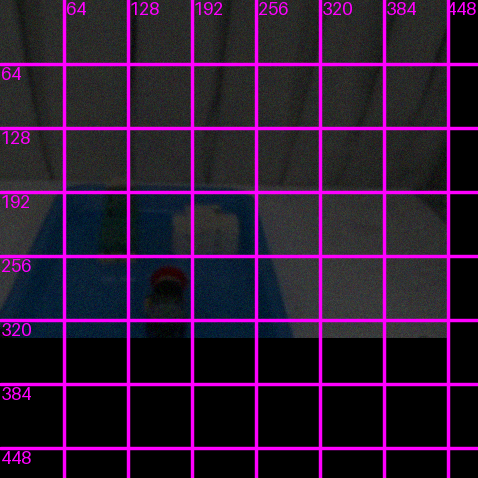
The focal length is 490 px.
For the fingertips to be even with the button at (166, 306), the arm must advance 0.28 meters.
